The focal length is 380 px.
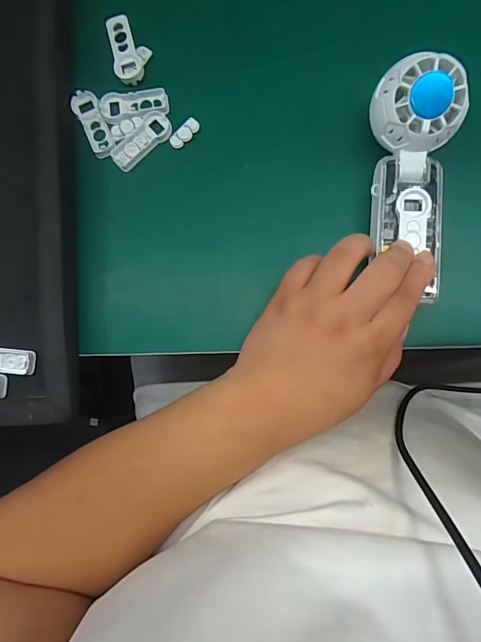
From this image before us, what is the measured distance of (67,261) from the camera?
0.964ft

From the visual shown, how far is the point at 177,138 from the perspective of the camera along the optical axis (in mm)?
315

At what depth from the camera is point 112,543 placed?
250mm

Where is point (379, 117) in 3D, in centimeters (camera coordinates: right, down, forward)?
(10.0, -14.6, 27.3)

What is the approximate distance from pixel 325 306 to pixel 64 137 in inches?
9.68

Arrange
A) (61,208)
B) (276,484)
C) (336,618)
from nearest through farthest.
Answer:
(336,618) < (276,484) < (61,208)

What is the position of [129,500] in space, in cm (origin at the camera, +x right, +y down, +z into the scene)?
(-7.5, 12.1, 25.6)

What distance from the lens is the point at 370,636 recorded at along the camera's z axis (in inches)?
6.83

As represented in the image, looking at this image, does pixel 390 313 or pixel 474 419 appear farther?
pixel 474 419

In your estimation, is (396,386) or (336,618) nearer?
(336,618)

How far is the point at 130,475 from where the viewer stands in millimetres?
262

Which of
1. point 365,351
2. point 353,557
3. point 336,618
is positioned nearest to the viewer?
point 336,618

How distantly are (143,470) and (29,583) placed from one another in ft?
0.301

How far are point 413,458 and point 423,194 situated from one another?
18.5 centimetres

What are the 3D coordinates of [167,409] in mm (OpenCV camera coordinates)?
(-54, 65, 279)

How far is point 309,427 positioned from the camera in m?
0.265

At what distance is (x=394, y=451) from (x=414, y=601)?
4.01 inches

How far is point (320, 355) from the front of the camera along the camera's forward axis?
0.242 metres

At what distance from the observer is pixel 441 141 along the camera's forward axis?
0.271m

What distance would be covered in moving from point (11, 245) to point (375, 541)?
34.8 centimetres

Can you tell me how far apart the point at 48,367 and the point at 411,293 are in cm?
26.3

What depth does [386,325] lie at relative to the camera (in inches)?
9.38

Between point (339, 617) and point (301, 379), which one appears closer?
point (339, 617)
